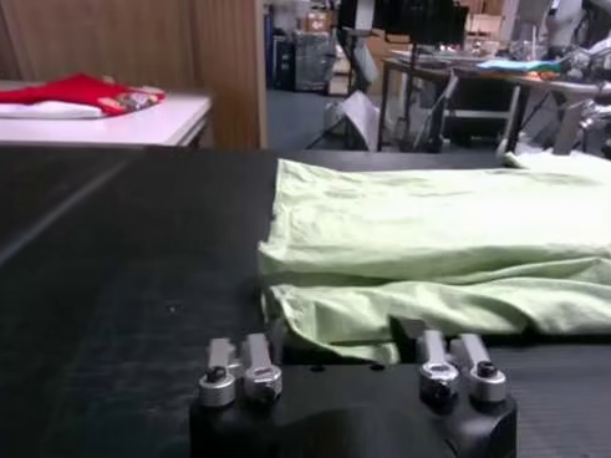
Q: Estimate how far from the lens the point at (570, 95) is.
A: The depth is 144.1 cm.
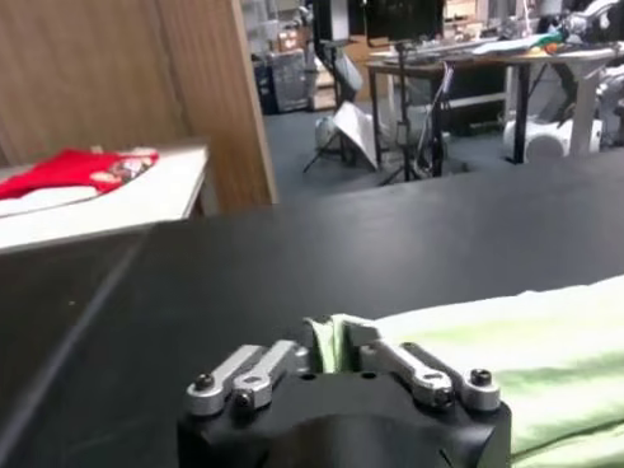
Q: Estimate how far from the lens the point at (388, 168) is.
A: The depth is 317.8 cm.
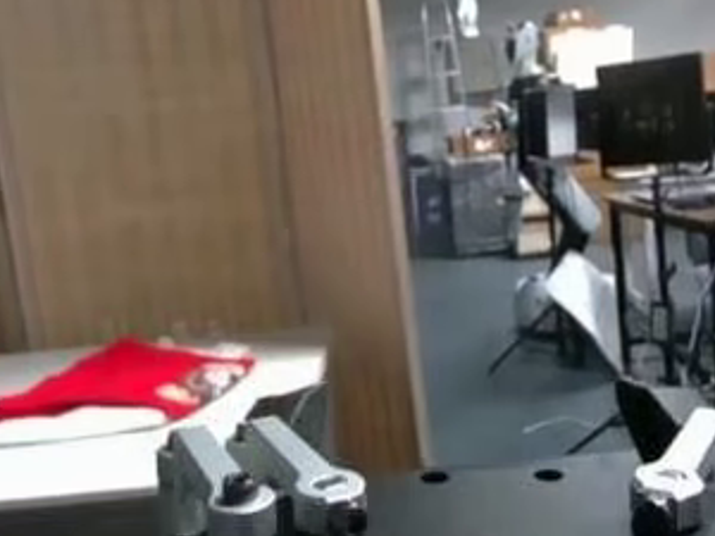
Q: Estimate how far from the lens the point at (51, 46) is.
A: The depth is 140.2 cm.
